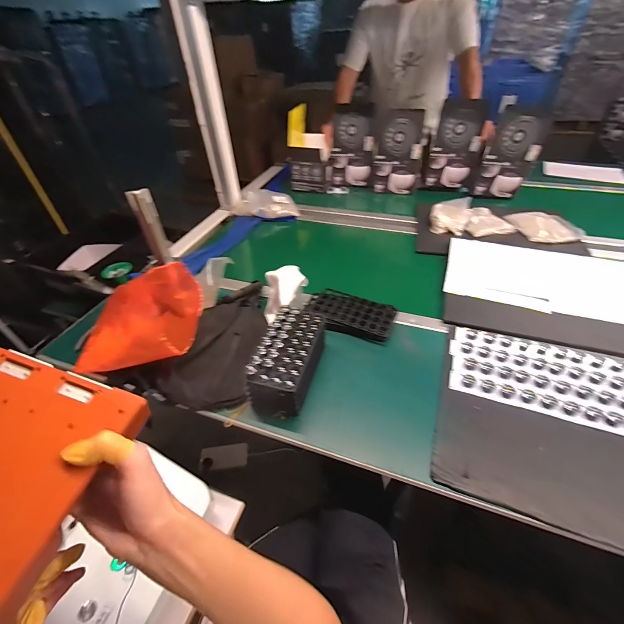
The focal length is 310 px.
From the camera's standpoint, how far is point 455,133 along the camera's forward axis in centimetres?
111.8

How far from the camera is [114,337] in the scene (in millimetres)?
664

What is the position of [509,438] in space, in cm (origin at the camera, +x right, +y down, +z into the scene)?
(35.1, 22.5, 56.0)

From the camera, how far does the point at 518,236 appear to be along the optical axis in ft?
3.180

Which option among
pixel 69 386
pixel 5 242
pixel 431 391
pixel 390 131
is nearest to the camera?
pixel 69 386

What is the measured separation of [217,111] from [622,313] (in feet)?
4.204

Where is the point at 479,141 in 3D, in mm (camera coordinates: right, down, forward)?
(594, -605, 1120)

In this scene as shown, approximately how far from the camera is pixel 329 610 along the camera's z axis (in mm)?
334

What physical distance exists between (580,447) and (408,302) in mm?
907

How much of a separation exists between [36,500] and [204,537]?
0.449 ft

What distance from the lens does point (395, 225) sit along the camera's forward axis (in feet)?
3.798

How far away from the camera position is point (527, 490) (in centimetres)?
50.6

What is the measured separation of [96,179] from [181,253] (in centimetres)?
113.6

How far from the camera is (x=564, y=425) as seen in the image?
1.716 ft

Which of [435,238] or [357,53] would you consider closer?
[435,238]

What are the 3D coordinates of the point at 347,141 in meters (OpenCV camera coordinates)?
(0.139, -0.675, 1.248)

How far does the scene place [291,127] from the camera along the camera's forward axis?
3.956 ft

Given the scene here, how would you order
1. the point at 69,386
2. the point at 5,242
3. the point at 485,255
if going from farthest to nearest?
the point at 5,242
the point at 485,255
the point at 69,386

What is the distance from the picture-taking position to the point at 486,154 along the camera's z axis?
1112 millimetres

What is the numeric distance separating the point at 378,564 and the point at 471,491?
19.9 cm

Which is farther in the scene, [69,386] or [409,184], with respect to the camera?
[409,184]

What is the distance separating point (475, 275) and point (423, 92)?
103.5 centimetres
